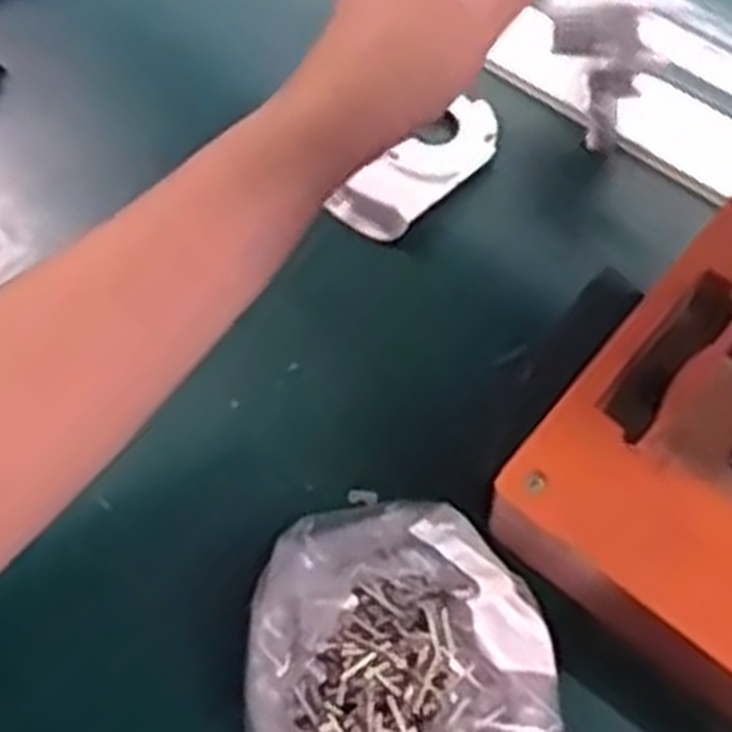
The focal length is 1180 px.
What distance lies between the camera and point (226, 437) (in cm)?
46.9

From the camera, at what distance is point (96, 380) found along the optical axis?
15.13 inches

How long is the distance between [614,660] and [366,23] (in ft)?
0.82

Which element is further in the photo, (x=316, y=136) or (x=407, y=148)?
(x=407, y=148)

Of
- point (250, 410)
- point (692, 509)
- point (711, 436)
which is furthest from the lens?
point (250, 410)

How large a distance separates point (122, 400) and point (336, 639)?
107mm

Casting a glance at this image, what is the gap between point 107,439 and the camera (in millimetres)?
401

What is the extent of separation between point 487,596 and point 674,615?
0.06m

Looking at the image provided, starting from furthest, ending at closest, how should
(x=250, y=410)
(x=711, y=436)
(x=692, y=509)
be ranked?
(x=250, y=410), (x=711, y=436), (x=692, y=509)

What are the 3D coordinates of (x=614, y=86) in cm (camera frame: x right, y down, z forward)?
(10.4, -11.7, 48.7)

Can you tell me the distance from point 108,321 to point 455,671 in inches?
6.34

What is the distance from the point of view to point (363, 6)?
1.311ft

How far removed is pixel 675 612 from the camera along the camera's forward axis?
367 mm

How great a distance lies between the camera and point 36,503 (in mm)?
393

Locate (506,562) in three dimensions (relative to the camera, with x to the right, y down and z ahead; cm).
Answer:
(4.8, 6.6, 40.8)

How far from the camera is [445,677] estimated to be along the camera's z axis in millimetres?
397

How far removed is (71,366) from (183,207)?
6.2 centimetres

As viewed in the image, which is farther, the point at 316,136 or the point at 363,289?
the point at 363,289

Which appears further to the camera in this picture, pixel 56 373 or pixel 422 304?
pixel 422 304

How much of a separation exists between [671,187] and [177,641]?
28.3 cm

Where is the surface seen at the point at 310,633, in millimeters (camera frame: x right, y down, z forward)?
(-18, 88, 403)

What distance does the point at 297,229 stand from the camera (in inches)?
15.99

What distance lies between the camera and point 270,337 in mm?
478
